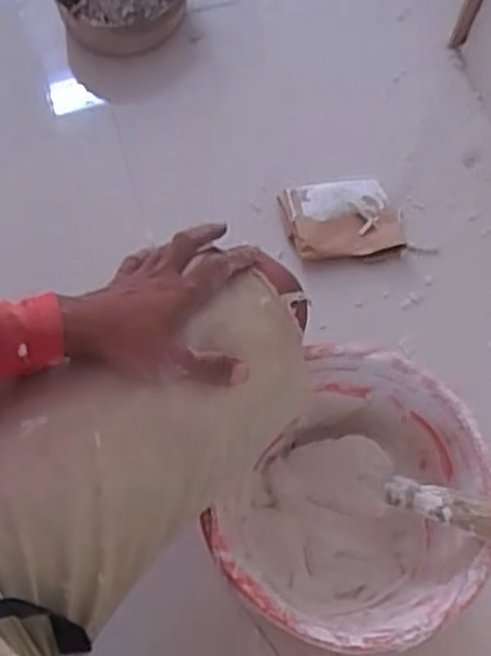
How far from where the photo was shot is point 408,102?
1.04 meters

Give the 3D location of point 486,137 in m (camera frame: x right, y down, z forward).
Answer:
(0.299, -0.237, 0.970)

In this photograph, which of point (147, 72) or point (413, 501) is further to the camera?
point (147, 72)

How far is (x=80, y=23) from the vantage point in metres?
0.98

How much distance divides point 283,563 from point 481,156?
1.800ft

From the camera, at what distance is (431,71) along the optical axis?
1028mm

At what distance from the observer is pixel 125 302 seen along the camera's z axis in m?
0.53

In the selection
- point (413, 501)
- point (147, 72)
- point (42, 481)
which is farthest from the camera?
point (147, 72)

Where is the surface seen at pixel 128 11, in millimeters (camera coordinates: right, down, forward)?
(-157, -424, 1005)

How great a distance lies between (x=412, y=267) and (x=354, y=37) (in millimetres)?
365

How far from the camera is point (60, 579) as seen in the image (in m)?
0.52

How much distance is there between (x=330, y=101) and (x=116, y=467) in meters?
0.72

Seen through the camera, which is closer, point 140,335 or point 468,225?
point 140,335

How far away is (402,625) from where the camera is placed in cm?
60.2

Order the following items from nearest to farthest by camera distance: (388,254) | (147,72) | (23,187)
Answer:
1. (388,254)
2. (147,72)
3. (23,187)

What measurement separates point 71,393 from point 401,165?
2.044ft

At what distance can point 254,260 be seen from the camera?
613 mm

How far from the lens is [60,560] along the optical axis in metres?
0.52

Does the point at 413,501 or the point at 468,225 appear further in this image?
the point at 468,225

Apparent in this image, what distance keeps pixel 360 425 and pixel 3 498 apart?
0.37 meters

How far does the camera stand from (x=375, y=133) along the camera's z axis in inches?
42.43

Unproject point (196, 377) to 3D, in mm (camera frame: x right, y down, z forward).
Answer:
(-36, 36, 549)

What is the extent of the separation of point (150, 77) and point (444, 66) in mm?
397
